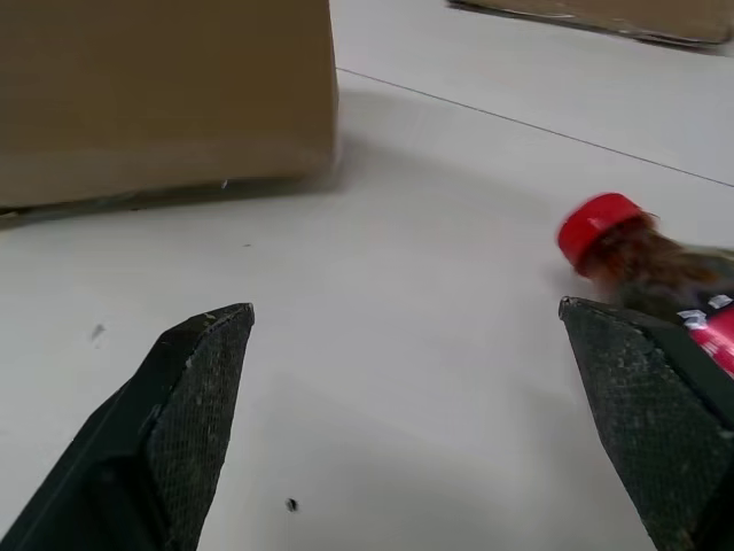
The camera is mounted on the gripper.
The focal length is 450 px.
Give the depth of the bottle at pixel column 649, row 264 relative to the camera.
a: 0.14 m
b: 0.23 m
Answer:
a
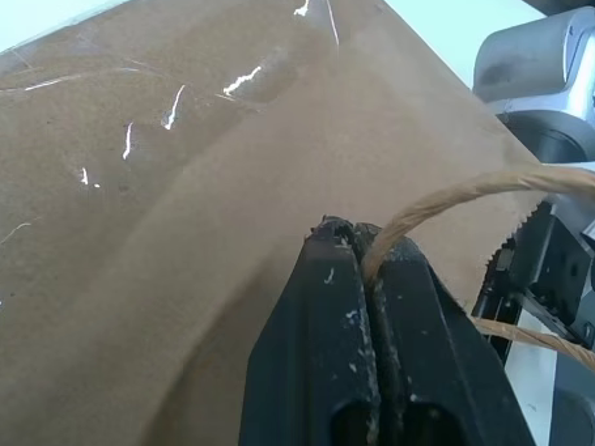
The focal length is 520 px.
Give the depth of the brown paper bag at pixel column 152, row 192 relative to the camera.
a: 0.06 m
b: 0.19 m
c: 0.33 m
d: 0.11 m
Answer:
d
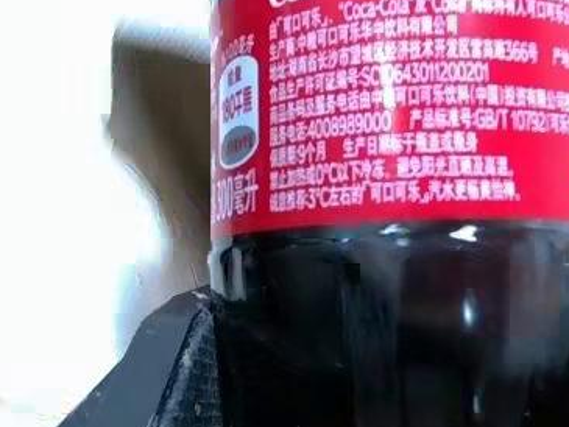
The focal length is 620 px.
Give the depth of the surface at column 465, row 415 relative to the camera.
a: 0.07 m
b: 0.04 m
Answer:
a
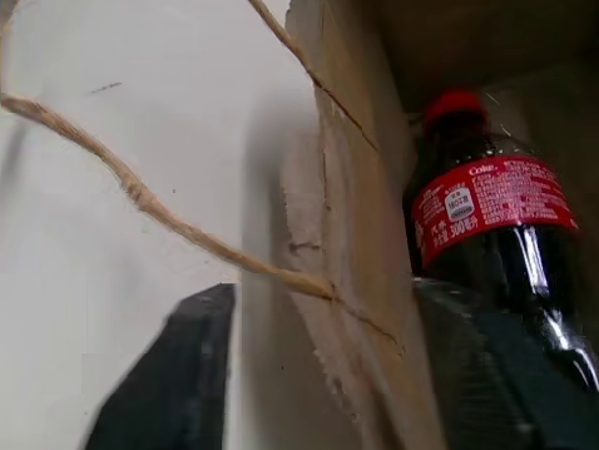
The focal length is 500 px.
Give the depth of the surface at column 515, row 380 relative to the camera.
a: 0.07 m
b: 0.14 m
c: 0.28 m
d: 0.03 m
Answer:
a
